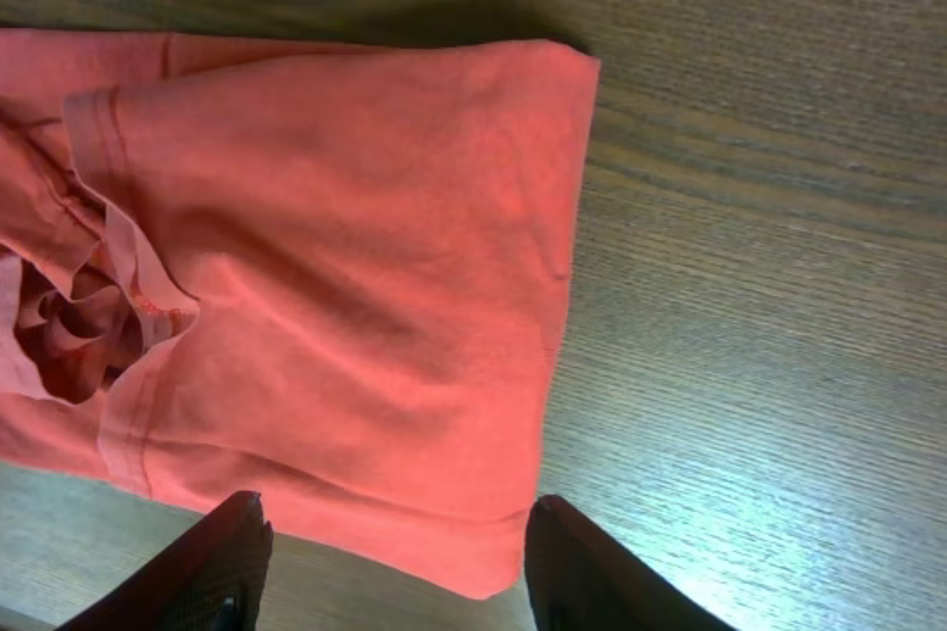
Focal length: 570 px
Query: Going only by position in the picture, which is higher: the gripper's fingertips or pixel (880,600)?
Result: In the picture, the gripper's fingertips appear higher than pixel (880,600).
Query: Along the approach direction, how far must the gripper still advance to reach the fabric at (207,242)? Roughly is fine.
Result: 127 mm more.
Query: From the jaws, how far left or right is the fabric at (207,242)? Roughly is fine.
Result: Something like 69 mm left.
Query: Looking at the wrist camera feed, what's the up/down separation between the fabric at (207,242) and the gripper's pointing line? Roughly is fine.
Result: Roughly 9 mm up.
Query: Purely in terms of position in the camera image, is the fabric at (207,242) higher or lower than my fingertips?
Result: The fabric at (207,242) is higher in the camera image.
